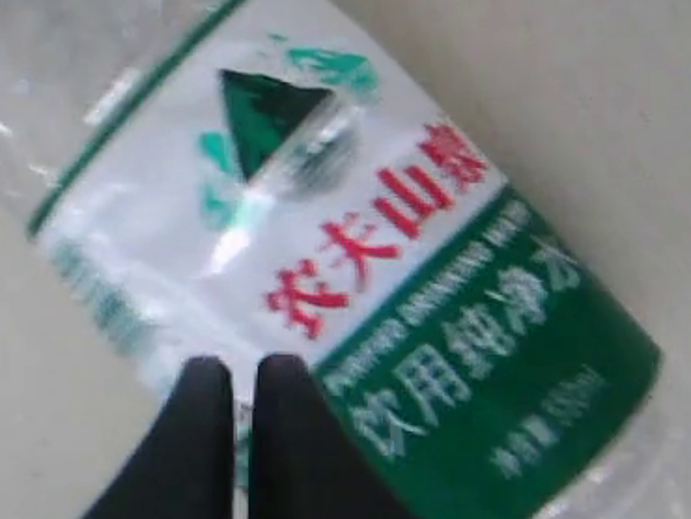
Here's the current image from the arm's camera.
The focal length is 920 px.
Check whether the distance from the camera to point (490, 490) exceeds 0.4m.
no
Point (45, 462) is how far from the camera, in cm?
23cm
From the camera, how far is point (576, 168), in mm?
175mm
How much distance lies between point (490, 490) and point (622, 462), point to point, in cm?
5cm
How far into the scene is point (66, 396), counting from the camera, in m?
0.22m
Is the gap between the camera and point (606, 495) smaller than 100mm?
no
